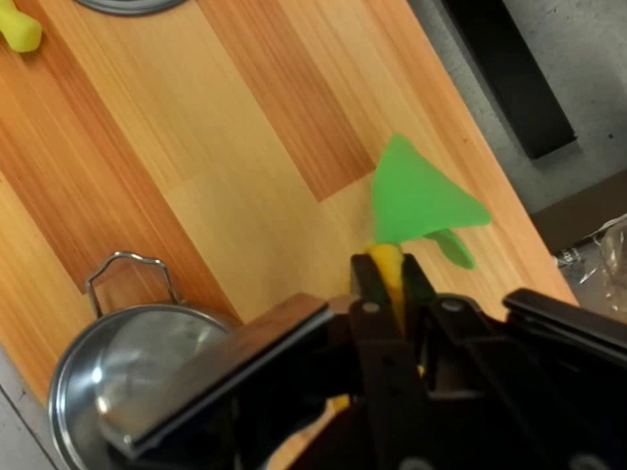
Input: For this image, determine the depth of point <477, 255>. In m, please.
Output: 0.233 m
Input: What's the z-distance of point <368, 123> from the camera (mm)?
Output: 229 mm
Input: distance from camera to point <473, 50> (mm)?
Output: 768 mm
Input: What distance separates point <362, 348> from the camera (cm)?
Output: 10.1 cm
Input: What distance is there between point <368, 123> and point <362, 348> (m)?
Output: 0.150 m
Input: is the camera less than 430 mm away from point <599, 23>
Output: no
